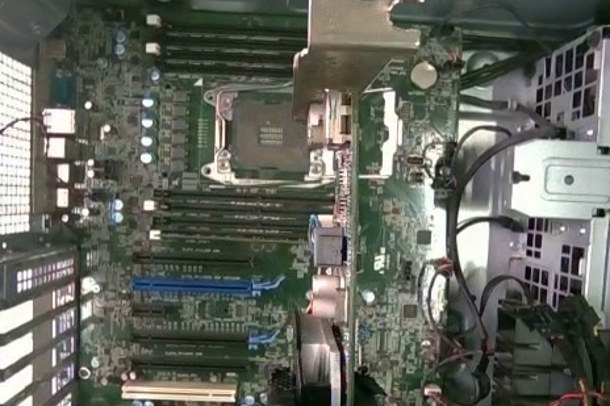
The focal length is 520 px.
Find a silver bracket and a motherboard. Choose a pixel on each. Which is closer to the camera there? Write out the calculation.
Silver bracket: at (565, 180), depth ≈ 32.1 cm
Motherboard: at (207, 199), depth ≈ 39.3 cm
Depths: 32.1 < 39.3
Closer: silver bracket
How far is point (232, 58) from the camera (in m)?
0.387
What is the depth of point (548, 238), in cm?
37.8
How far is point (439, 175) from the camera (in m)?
0.397
